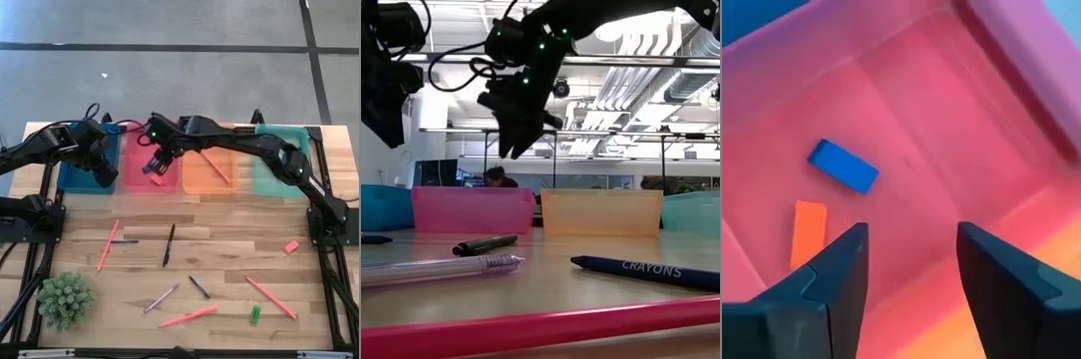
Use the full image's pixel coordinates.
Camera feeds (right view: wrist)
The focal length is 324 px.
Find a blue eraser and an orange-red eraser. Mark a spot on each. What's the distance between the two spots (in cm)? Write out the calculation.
Blue eraser: pixel (844, 163), depth ≈ 23.0 cm
Orange-red eraser: pixel (809, 229), depth ≈ 22.3 cm
Offset in the image plane ≈ 5.1 cm
Depth offset = 23.0 − 22.3 = 0.7 cm
Distance = √(offset in the image plane² + depth offset²) = √(5.1² + 0.7²) = 5.1 cm
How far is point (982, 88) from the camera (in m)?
0.261
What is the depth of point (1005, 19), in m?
0.238
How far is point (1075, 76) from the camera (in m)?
0.221
